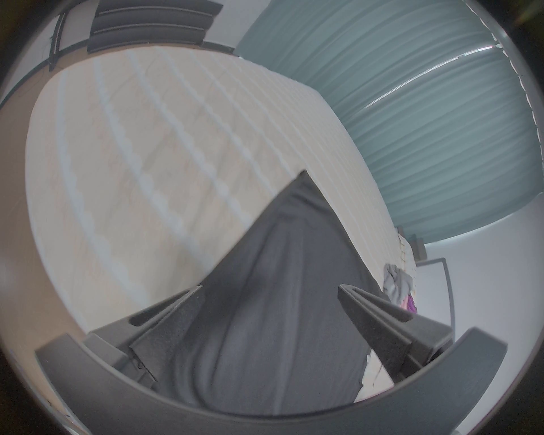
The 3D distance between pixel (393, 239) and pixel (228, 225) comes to 1252 mm.
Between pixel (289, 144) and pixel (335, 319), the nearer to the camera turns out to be pixel (335, 319).
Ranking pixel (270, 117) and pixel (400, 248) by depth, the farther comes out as pixel (400, 248).
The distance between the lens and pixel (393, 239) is 925 mm.
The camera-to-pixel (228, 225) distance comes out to 180 mm.
